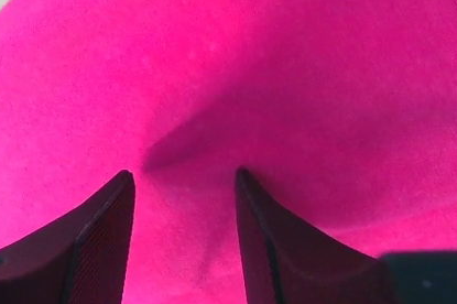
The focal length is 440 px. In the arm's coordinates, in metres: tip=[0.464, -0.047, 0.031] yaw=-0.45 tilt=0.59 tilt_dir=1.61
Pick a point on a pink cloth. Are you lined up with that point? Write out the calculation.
Pink cloth: pixel (322, 22)
Spot straight below the gripper: (190, 171)
Error right in the picture ≈ 0.041 m
Error up in the picture ≈ 0.053 m
Picture right, in the arm's axes = (cos(yaw), sin(yaw)) = (cos(-0.45), sin(-0.45)) = (0.900, -0.435)
Picture up, in the arm's axes = (-sin(yaw), cos(yaw)) = (0.435, 0.900)
Move = error right · picture right + error up · picture up = 0.041 · (0.900, -0.435) + 0.053 · (0.435, 0.900) = (0.060, 0.030) m
New position = tip + move = (0.464, -0.047) + (0.060, 0.030) = (0.524, -0.017) m
Distance to move = √(0.060² + 0.030²) = 0.067 m
Lined up (within 0.02 m)? 0.067 ≥ 0.02, so no
